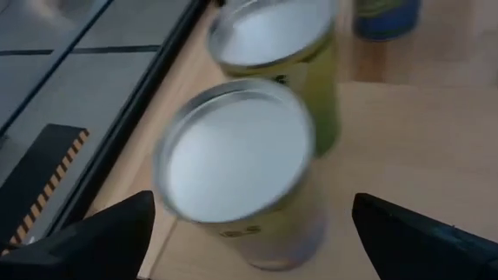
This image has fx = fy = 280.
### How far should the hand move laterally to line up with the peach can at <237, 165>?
left 0.009 meters

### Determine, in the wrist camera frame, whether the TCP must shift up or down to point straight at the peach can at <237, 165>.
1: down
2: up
2

